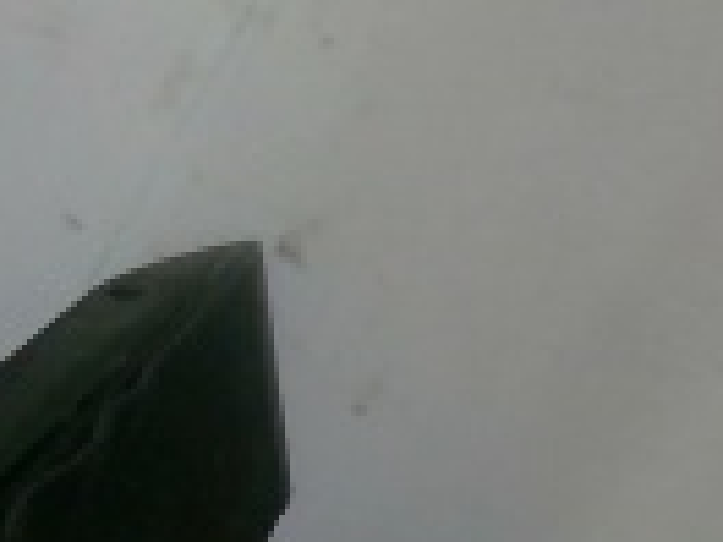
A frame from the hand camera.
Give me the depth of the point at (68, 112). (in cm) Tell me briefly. From where the picture was taken, the point at (68, 112) is about 32.5 centimetres away.
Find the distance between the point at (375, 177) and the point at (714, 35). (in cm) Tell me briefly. Taking depth into account, the point at (375, 177) and the point at (714, 35) are 8.9 centimetres apart.
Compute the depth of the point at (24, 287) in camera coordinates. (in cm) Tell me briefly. Seen from the camera, the point at (24, 287) lies at a depth of 33.4 centimetres.
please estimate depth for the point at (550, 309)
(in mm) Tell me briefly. The point at (550, 309) appears at a camera distance of 287 millimetres.
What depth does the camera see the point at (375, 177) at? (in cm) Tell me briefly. In this image, the depth of the point at (375, 177) is roughly 29.9 centimetres.
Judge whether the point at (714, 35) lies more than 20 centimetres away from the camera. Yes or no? Yes.
